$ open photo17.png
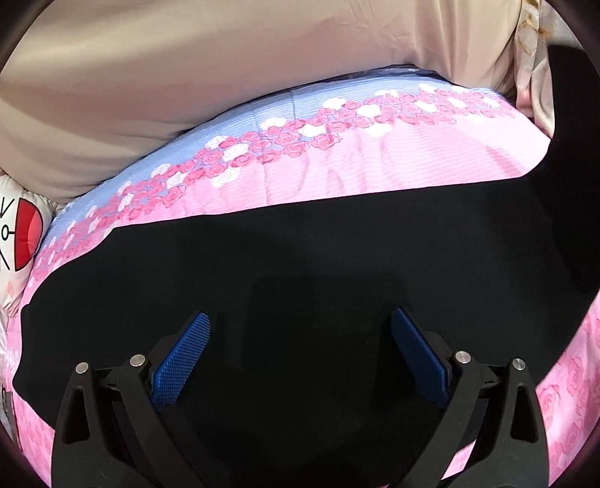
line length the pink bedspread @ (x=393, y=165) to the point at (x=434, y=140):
0.087 metres
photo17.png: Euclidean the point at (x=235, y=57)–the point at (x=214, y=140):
0.133 metres
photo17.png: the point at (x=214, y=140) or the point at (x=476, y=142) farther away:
The point at (x=214, y=140)
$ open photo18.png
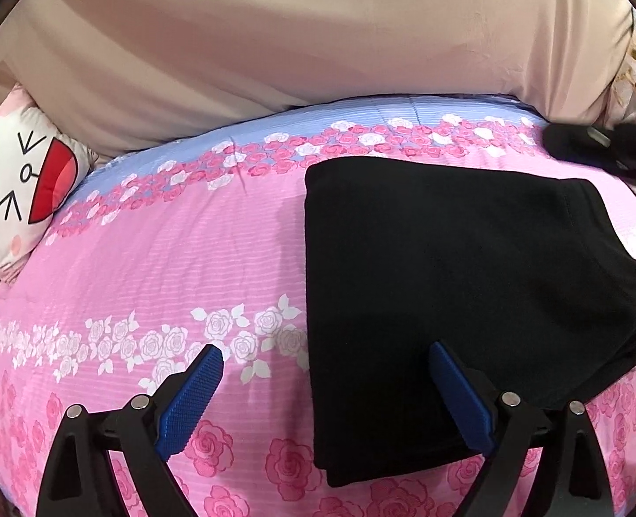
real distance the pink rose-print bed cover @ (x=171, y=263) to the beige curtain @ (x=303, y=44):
0.323 metres
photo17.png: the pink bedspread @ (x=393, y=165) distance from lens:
0.201 metres
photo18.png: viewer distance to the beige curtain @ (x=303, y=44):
0.283 metres
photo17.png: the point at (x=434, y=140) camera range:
0.220 metres
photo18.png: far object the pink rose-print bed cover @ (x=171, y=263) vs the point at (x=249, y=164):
The point at (x=249, y=164)
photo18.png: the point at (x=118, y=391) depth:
0.150 metres
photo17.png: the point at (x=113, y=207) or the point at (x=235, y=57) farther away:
The point at (x=113, y=207)
